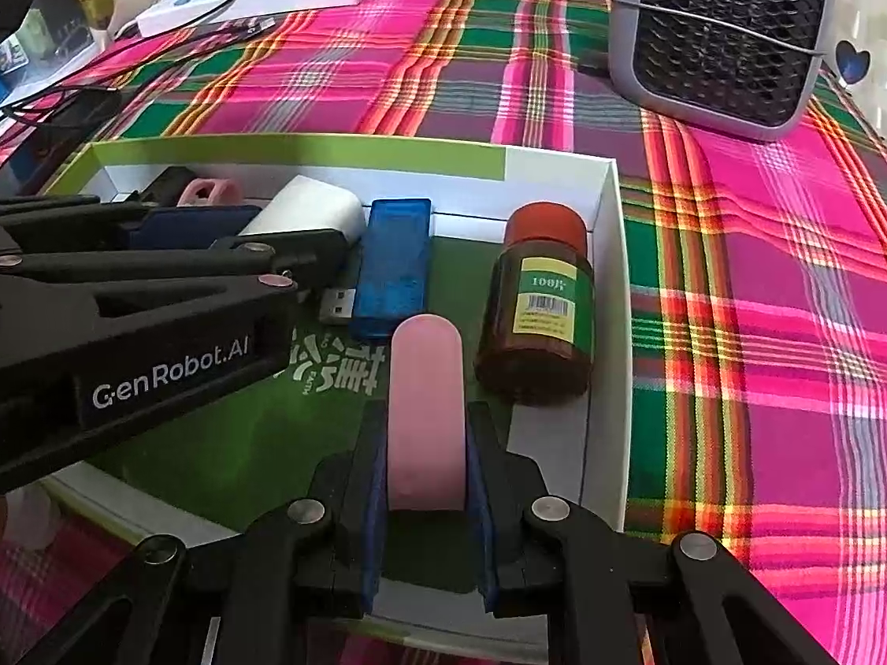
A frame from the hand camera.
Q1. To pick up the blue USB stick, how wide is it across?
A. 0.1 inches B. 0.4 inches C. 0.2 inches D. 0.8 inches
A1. D.

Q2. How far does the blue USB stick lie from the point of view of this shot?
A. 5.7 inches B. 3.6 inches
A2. A.

